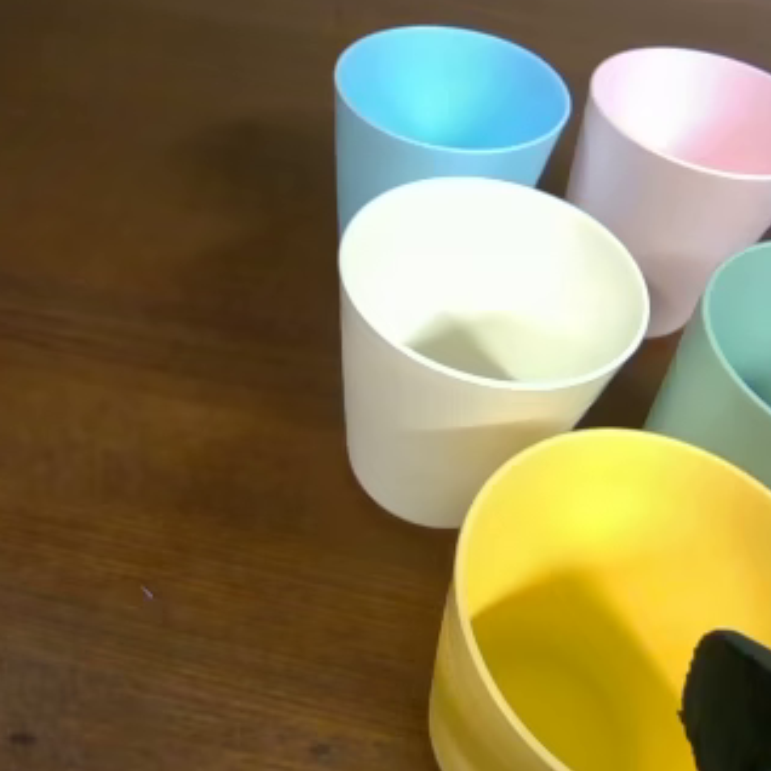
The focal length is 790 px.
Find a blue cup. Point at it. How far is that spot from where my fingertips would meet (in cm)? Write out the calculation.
Where the fingertips would meet: at (313, 678), depth ≈ 9.5 cm
Blue cup: at (449, 98), depth ≈ 28.5 cm
Forward = object depth − fingertip depth = 28.5 − 9.5 = 19.0 cm
Right of the fingertips ≈ 4.8 cm
Down from the fingertips ≈ -14.3 cm
Total distance = √(forward² + right² + down²) = √(19.0² + 4.8² + (-14.3)²) = 24.3 cm
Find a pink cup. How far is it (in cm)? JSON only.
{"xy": [682, 207], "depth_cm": 24.2}
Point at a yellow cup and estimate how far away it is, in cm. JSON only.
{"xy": [634, 546], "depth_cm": 18.4}
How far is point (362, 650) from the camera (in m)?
0.220
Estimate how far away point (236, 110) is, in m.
0.391
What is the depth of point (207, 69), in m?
0.415
